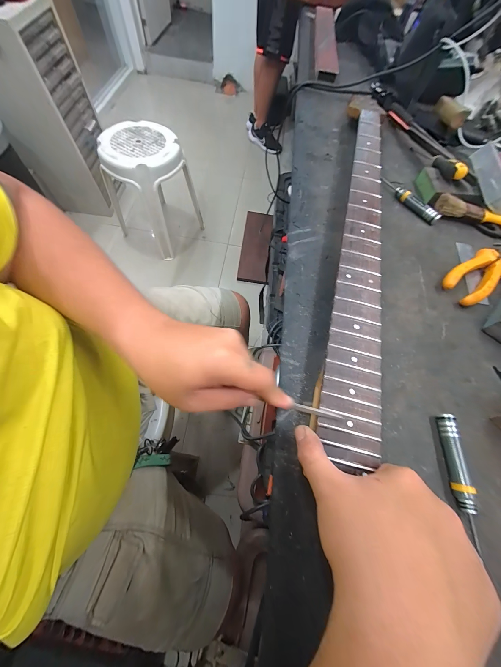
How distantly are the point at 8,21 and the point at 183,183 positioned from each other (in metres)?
0.698

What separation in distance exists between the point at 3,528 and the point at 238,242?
1370 millimetres

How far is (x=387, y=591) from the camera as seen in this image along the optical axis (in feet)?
0.416

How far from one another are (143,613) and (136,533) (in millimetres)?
93

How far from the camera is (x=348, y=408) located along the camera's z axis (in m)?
0.237

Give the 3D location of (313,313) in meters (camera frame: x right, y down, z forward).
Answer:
(0.085, -0.027, 0.317)

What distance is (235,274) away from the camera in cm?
127.6

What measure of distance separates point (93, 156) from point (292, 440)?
63.48 inches

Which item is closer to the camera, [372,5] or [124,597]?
[124,597]

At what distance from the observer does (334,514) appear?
16.8 cm

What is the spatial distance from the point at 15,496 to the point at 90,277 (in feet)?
0.625

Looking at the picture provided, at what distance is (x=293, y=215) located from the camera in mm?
401

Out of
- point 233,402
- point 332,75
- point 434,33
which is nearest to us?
point 233,402

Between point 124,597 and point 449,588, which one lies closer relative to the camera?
point 449,588

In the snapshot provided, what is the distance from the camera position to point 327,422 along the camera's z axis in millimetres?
230

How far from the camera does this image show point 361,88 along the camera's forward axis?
0.560 metres

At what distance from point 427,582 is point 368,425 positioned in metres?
0.114

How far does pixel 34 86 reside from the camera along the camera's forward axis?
2.987 ft

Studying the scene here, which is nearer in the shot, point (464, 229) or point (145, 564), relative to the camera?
point (145, 564)

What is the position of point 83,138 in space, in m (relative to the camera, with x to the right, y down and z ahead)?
(-0.801, -0.935, 1.148)

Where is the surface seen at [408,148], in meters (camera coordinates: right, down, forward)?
(0.335, -0.393, 0.508)

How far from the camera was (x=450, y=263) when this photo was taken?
37.5 cm

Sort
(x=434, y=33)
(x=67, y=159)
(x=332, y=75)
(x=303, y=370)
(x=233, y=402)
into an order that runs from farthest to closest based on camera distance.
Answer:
(x=67, y=159)
(x=332, y=75)
(x=434, y=33)
(x=303, y=370)
(x=233, y=402)
